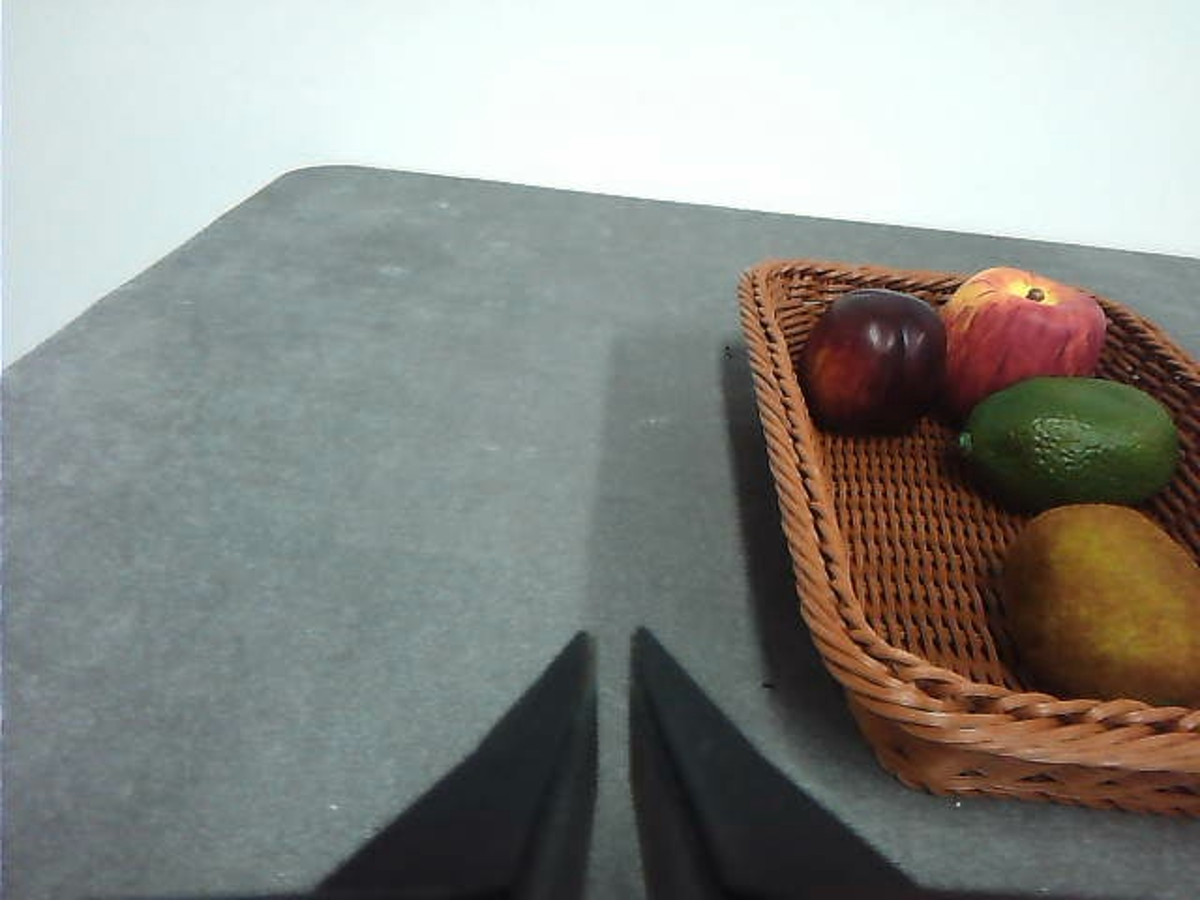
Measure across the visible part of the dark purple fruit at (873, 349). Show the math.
True size ≈ 6.3 cm
Edges: (873, 289), (873, 432)
Size in pixels = 432 - 289 = 143 px
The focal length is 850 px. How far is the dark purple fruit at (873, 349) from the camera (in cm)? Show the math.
Distance = focal length * true size / size in pixels = 850 * 6.3 / 143 = 37.4 cm
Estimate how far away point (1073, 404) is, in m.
0.330
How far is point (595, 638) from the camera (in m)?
0.281
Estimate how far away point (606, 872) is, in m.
0.215
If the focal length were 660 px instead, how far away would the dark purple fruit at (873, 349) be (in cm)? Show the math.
Distance = focal length * true size / size in pixels = 660 * 6.3 / 143 = 29.1 cm
